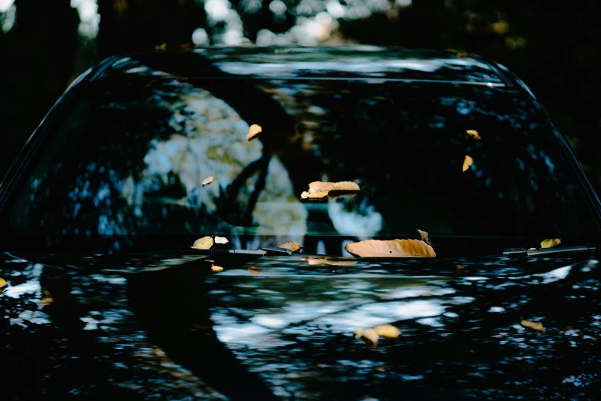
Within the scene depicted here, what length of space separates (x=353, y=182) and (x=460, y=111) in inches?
20.5

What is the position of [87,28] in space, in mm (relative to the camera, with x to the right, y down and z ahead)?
(-8345, -6739, 32719)

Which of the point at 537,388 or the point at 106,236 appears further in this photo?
the point at 106,236

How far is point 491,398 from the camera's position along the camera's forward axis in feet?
5.19

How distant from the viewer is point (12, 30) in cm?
3219

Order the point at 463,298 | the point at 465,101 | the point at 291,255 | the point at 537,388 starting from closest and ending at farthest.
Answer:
1. the point at 537,388
2. the point at 463,298
3. the point at 291,255
4. the point at 465,101

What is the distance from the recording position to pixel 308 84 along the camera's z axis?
10.3 feet

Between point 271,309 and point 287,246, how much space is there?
25.2 inches

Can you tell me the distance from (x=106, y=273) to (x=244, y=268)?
39cm

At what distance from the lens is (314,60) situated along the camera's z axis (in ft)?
10.9

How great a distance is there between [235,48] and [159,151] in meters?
0.76

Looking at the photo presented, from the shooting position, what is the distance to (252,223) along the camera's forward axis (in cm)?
284

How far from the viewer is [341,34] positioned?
910 inches

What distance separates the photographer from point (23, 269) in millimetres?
2398

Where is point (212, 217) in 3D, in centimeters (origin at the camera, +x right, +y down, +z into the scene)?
(-30, 6, 286)

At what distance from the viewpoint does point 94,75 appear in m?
3.23

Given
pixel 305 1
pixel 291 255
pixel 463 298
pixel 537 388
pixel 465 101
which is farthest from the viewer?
pixel 305 1

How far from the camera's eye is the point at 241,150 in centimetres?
303

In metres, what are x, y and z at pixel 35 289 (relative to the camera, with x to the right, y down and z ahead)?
(-0.70, 0.24, 2.22)

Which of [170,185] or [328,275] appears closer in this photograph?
[328,275]

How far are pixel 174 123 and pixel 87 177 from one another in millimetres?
375

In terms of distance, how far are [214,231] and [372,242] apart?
0.53 meters

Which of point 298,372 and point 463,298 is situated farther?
point 463,298
